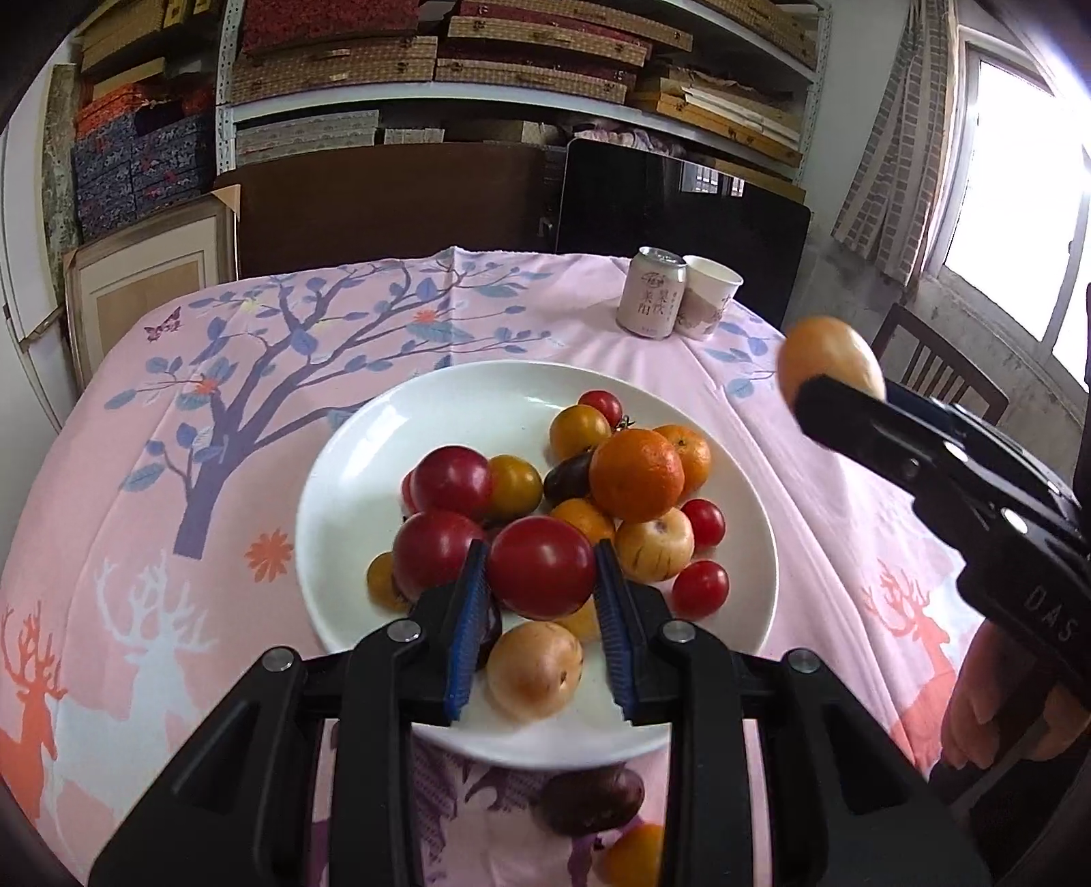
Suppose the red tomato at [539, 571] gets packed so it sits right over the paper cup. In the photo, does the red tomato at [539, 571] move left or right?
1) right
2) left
1
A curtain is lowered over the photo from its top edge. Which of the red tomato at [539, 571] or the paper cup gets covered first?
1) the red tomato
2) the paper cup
2
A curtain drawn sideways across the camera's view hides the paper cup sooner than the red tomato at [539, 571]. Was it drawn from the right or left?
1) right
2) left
1
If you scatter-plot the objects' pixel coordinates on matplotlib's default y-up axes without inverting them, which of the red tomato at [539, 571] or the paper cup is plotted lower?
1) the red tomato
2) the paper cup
2
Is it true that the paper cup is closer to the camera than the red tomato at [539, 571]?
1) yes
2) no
2
